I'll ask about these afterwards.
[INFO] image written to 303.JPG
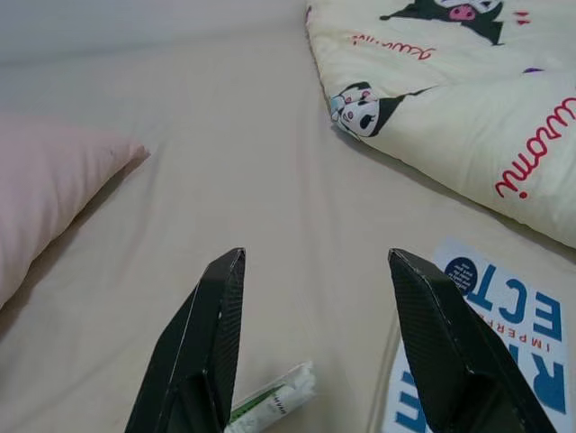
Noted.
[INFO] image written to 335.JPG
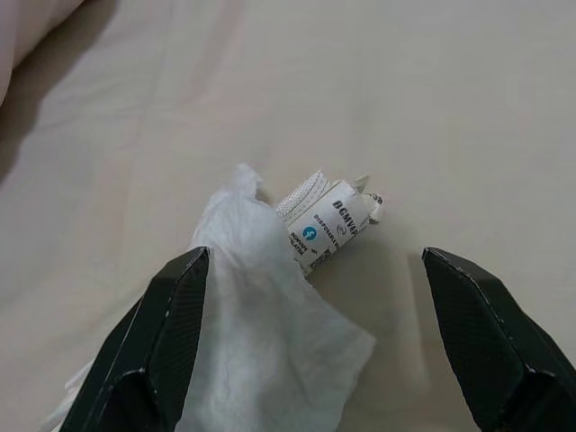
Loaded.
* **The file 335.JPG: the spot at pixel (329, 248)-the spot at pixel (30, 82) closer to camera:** The spot at pixel (329, 248)
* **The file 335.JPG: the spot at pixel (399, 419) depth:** 10.3 centimeters
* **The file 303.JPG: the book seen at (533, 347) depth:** 33.3 centimeters
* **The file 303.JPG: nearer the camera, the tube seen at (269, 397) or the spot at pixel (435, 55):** The tube seen at (269, 397)
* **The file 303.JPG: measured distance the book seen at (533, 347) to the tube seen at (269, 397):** 24.7 centimeters
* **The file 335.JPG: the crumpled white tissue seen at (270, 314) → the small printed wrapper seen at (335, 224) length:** 3.4 centimeters
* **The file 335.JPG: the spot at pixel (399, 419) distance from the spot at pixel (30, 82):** 26.1 centimeters
